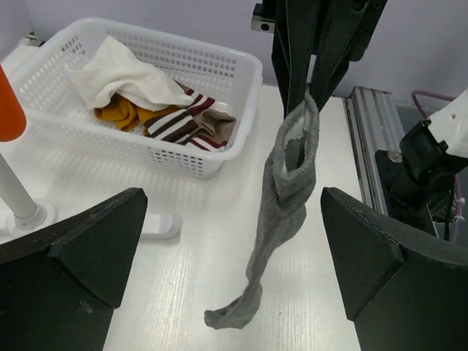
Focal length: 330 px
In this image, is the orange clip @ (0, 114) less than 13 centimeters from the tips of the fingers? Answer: Nope
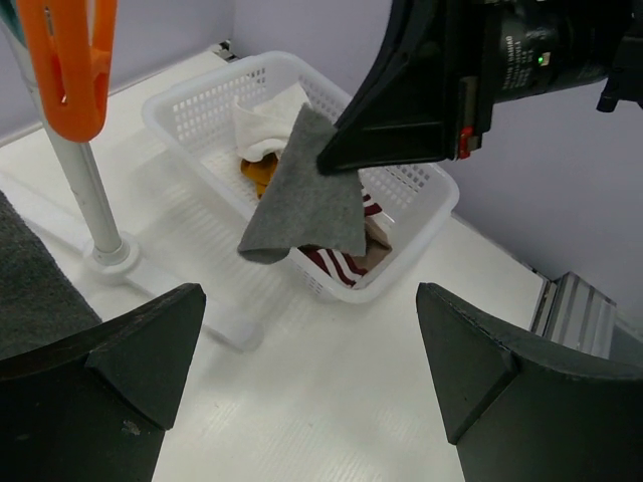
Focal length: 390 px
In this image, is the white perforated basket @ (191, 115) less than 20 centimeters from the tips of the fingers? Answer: Nope
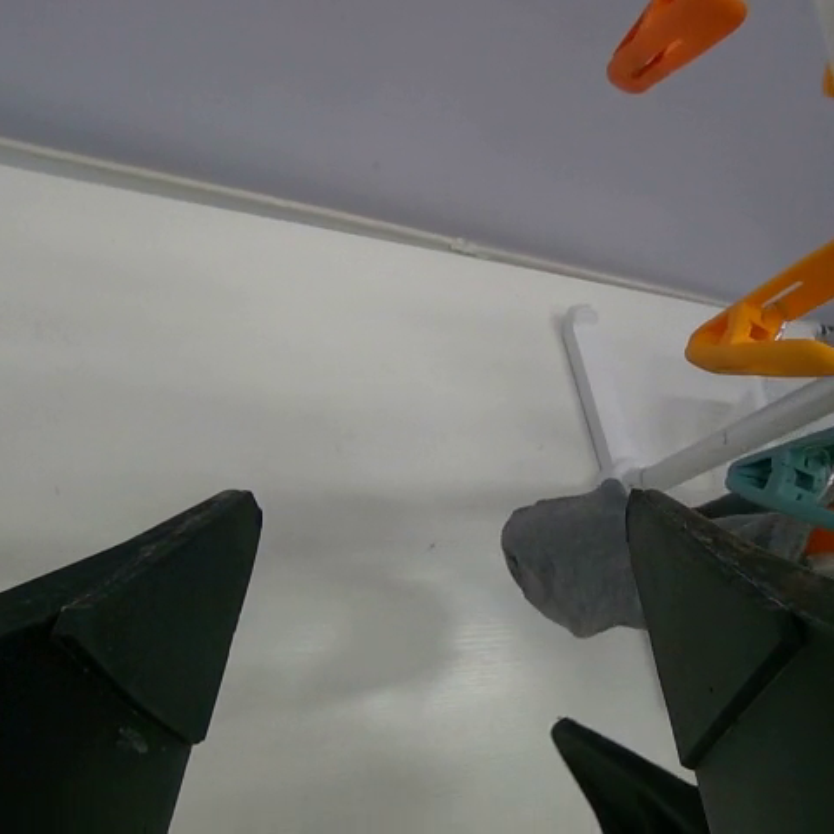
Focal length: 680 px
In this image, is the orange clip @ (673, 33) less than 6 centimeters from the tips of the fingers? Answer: Nope
